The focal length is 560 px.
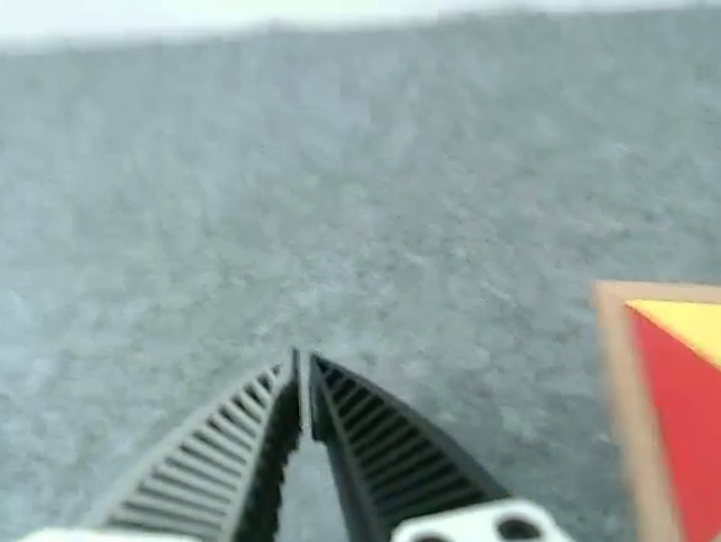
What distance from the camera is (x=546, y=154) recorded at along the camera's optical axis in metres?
0.252

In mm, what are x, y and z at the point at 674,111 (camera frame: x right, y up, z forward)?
(142, 72, 256)

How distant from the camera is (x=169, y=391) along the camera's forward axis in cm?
19.1

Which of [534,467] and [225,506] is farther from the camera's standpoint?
[534,467]

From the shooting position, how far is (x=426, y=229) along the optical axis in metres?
0.231

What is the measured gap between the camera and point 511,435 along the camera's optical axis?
0.606ft

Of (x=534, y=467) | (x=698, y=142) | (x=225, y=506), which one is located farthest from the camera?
(x=698, y=142)

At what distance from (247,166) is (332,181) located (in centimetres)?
4.1

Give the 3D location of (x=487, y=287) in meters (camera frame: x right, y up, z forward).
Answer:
(0.049, -0.006, 0.217)

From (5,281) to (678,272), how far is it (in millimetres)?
263

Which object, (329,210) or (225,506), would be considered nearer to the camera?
(225,506)

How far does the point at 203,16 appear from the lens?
0.342 meters

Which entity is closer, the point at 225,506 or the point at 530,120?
the point at 225,506

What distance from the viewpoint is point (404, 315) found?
20.7 centimetres

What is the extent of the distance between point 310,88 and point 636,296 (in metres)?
0.182

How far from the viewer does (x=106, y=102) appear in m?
0.284

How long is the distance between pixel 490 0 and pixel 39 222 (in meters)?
0.262

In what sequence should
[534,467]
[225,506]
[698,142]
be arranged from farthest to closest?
1. [698,142]
2. [534,467]
3. [225,506]

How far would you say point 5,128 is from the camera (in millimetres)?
271

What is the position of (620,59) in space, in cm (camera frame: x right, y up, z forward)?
(12.7, 10.3, 27.7)

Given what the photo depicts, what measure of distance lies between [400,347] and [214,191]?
0.112 meters

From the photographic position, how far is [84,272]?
0.222m

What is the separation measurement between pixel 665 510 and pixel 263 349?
135 millimetres
